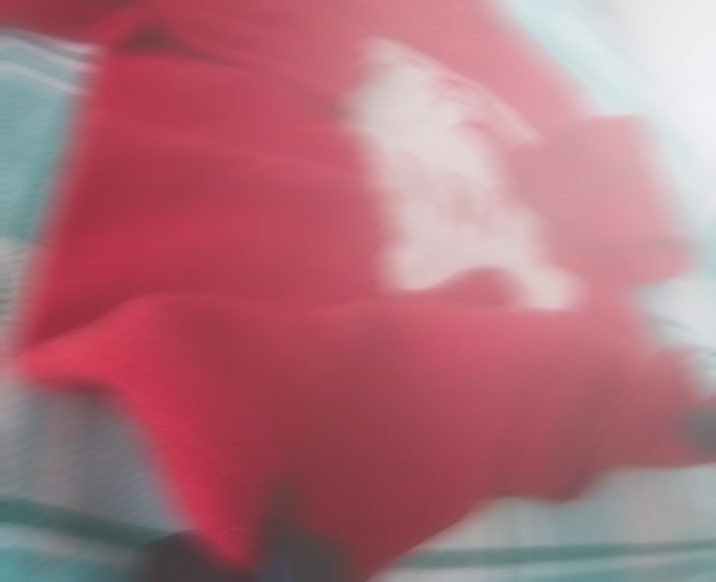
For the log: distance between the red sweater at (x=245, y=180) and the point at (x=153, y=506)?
11.2 cm.
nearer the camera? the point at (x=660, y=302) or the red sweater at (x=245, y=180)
The red sweater at (x=245, y=180).
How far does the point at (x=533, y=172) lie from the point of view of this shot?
33.2 cm.
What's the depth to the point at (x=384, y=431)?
14.1 cm.
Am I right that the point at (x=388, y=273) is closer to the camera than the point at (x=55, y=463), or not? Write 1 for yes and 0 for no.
0
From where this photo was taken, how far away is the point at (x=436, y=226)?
24.5 cm.
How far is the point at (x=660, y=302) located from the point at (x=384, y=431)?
36.7 cm.
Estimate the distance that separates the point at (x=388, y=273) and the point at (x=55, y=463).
13.4 cm.
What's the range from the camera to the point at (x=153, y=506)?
12.9 cm.
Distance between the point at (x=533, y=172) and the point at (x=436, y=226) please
12.3 cm.
